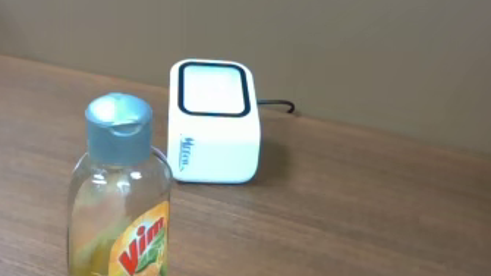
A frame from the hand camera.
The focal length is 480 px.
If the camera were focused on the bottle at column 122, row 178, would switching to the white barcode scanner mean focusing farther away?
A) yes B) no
A
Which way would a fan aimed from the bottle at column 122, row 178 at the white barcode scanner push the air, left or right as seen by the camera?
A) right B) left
A
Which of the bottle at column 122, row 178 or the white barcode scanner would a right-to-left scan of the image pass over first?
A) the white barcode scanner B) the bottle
A
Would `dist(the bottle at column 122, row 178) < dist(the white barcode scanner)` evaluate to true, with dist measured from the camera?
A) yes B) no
A
